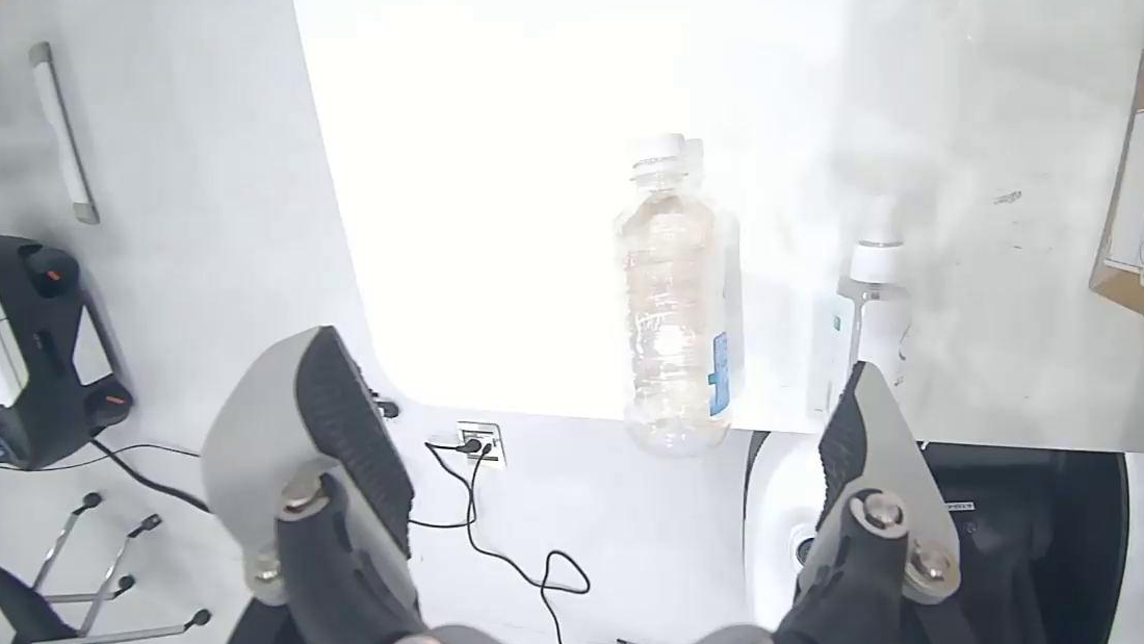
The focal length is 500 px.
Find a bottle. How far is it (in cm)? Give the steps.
Pixel: (671, 252)
Edges: (666, 135), (679, 455)
Span in the image = √((679 - 666)² + (455 - 135)²) = 320 px
Physical span ≈ 17.6 cm
Depth = focal length · physical span / span in the image = 500 · 17.6 / 320 = 27.5 cm
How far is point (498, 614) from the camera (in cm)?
136.7
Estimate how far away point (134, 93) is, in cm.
115.9
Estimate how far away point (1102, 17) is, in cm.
21.3
